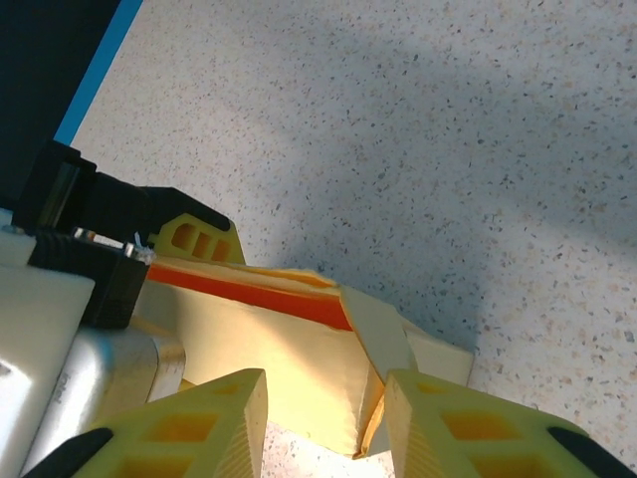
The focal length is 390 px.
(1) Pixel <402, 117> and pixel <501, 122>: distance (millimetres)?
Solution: approx 62 mm
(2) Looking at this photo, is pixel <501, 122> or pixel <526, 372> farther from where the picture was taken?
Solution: I think pixel <501, 122>.
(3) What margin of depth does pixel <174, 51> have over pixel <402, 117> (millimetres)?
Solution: 177 mm, approximately.
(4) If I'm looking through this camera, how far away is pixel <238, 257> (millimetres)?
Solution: Close to 186 mm.
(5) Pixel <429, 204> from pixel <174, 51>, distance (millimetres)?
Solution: 360 mm or so.
